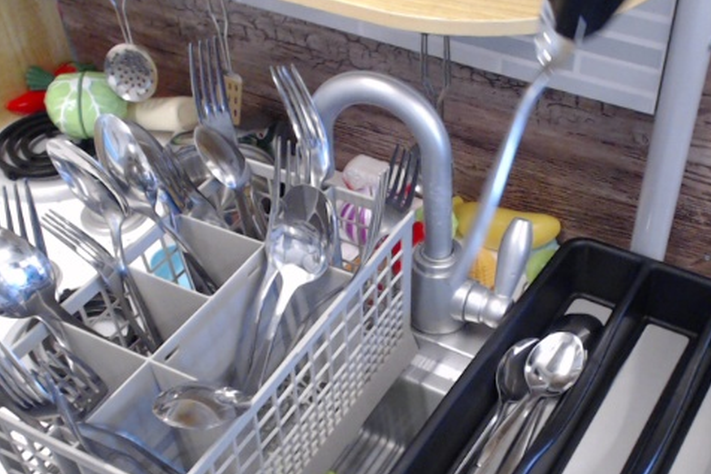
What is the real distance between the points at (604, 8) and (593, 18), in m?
0.010
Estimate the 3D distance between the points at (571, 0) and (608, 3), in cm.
1.9
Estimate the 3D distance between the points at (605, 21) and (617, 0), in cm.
1.4
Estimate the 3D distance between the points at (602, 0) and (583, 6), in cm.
2.0
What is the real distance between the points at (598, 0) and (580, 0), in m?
0.019
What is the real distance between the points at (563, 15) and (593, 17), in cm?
1.8
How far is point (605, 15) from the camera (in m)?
0.408
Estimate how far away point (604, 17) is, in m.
0.409
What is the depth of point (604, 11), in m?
0.405
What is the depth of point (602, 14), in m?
0.407
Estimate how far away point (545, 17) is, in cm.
40.1
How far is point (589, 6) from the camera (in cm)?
41.4
